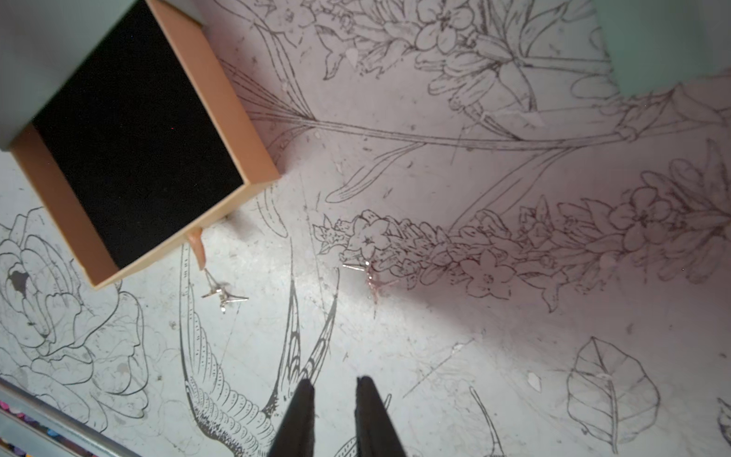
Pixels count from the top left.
Which is further off, pixel (73, 302) or the counter at (499, 342)? Answer in a sentence. The farther one is pixel (73, 302).
What depth would a depth sensor at the camera report for pixel (429, 59)? Tell me briefly. About 12.4 cm from the camera.
At what distance from the camera does pixel (501, 244) appear? Answer in a sentence. I'd say 13.5 cm.
From the camera, how far is pixel (462, 412)? Tell me briefly. 15.3 cm, roughly.
Is the gap between the camera and pixel (658, 346) smaller than 33 cm? (Y/N) Y
Range to pixel (493, 402)? Answer in a sentence. The camera is 15.0 cm from pixel (493, 402).
How far off is pixel (493, 402) from pixel (462, 412)? Tell me briefly. Around 1.4 cm.
What's the camera's distance to pixel (608, 277)? Answer in a sentence. That's 13.4 cm.
